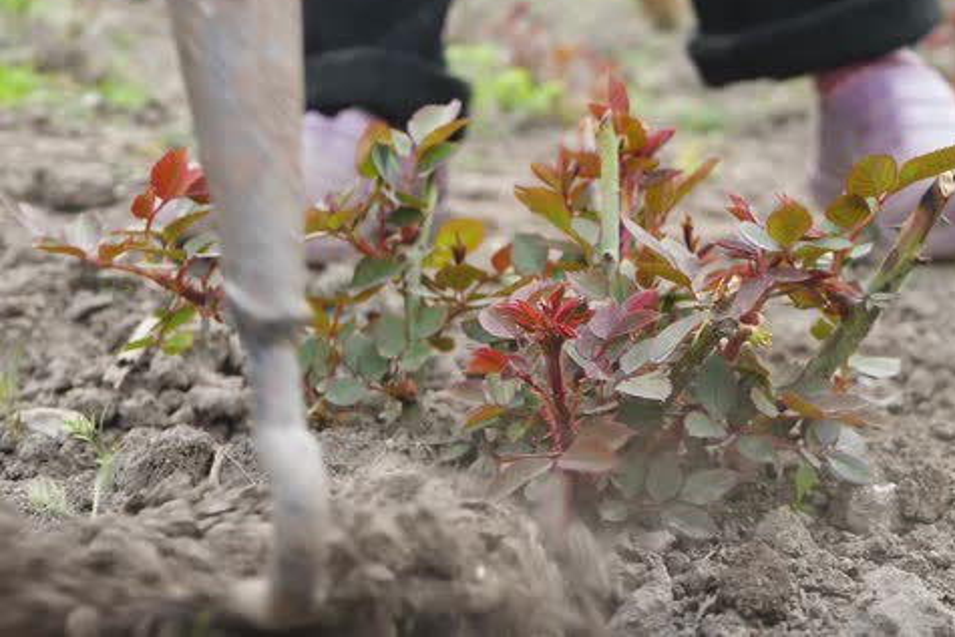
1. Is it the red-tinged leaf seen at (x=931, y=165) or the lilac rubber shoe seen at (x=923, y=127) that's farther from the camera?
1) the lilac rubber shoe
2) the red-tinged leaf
1
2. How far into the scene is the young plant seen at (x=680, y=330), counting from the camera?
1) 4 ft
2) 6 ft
1
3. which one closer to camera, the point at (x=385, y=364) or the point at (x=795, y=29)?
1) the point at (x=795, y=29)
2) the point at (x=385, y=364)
2
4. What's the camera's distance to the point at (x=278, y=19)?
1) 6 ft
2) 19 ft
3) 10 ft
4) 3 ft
4
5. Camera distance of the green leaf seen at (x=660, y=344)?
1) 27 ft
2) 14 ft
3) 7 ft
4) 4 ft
4
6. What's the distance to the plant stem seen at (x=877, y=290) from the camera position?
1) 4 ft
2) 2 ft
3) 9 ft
1
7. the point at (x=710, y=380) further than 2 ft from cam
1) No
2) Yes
2
